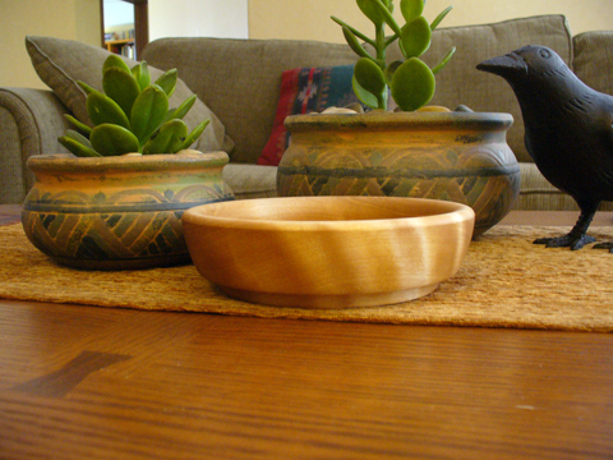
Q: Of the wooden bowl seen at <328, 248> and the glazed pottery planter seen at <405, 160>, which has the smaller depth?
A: That would be the wooden bowl.
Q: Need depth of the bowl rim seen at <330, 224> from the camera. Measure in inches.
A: The bowl rim seen at <330, 224> sits about 18.9 in away.
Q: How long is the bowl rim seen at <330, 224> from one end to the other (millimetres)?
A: I'd guess 177 mm.
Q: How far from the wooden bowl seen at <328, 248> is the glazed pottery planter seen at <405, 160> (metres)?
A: 0.190 m or so.
